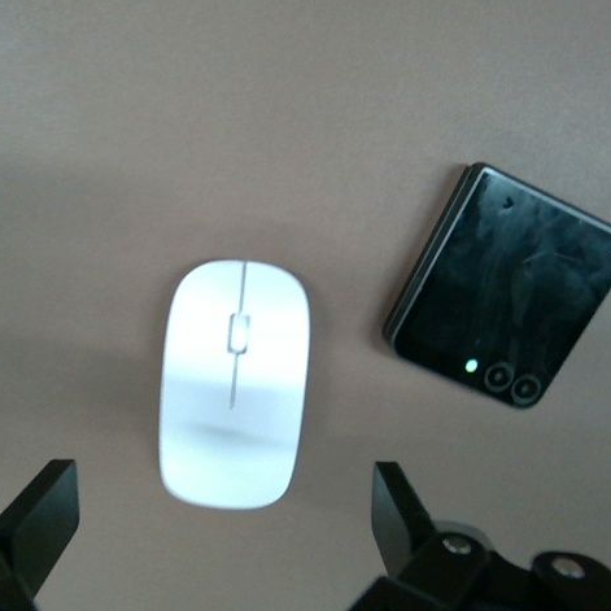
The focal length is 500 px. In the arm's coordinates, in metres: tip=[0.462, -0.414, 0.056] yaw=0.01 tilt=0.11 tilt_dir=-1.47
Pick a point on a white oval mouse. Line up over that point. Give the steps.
White oval mouse: pixel (234, 384)
Spot straight below the gripper: (230, 437)
Error right in the image ≈ 0.001 m
Error up in the image ≈ 0.023 m
Image right, in the arm's axes = (cos(yaw), sin(yaw)) = (cos(0.01), sin(0.01)) = (1.000, 0.010)
Image up, in the arm's axes = (-sin(yaw), cos(yaw)) = (-0.010, 1.000)
Move = error right · image right + error up · image up = 0.001 · (1.000, 0.010) + 0.023 · (-0.010, 1.000) = (0.001, 0.023) m
Target = tip + move = (0.462, -0.414) + (0.001, 0.023) = (0.463, -0.391) m
Length of the move = √(0.001² + 0.023²) = 0.023 m
Lined up before moving (within 0.02 m)? 0.023 ≥ 0.02, so no
